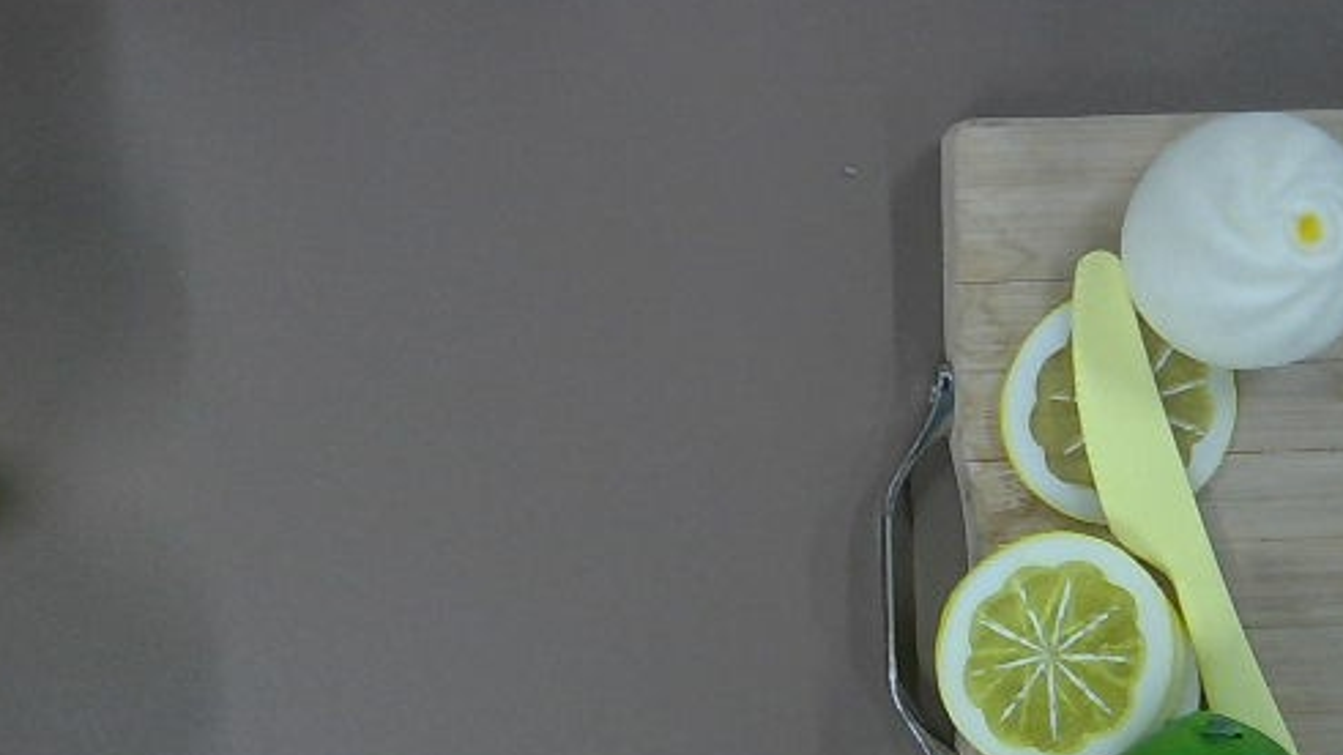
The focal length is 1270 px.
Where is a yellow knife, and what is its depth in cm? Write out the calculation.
Position in the image: (1136, 463)
Edges: (1115, 533), (1197, 503)
Size in the image = sqrt((1197 - 1115)**2 + (533 - 503)**2) = 87 px
Physical size ~ 2.2 cm
Depth = focal length * physical size / size in the image = 1270 * 2.2 / 87 = 32.1 cm
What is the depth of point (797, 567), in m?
0.335
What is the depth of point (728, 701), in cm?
33.6
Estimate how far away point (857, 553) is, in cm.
33.5
